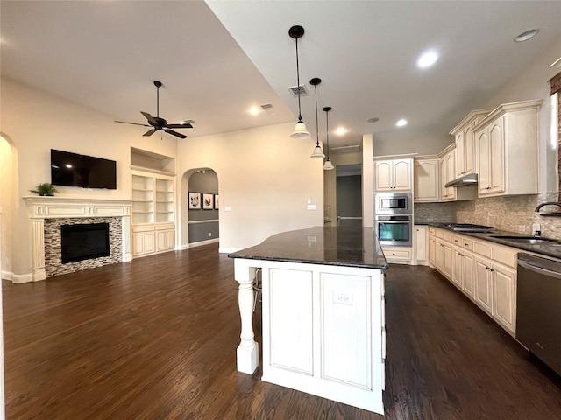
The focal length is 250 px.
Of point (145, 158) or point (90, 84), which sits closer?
point (90, 84)

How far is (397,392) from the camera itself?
1676mm

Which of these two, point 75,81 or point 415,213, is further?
point 415,213

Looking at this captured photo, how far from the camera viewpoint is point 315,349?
5.46 feet

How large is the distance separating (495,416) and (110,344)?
293cm

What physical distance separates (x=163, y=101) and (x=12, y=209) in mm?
3069

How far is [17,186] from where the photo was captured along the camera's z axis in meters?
4.06

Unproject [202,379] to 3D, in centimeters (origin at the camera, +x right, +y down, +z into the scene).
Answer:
(-56, 123, 181)

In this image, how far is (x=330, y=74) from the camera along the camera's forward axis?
9.36 ft

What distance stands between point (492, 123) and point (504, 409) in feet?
9.53

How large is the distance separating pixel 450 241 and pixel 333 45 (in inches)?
122

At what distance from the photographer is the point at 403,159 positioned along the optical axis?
4.92m

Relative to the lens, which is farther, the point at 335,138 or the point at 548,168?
the point at 335,138

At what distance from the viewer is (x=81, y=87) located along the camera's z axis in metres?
4.26

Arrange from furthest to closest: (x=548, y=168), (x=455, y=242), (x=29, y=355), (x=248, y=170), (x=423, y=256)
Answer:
(x=248, y=170) > (x=423, y=256) > (x=455, y=242) > (x=548, y=168) > (x=29, y=355)

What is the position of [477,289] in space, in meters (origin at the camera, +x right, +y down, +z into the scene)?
(2.23, 0.90, 2.83)

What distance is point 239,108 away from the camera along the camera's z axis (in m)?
5.14

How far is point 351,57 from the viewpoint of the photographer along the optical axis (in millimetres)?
2553

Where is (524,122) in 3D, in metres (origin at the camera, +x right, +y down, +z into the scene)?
(2.61, -0.93, 2.67)

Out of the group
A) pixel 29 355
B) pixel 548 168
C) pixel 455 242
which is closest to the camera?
pixel 29 355

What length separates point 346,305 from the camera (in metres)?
1.58

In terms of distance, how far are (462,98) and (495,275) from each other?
2475 mm

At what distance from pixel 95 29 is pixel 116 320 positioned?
335 cm
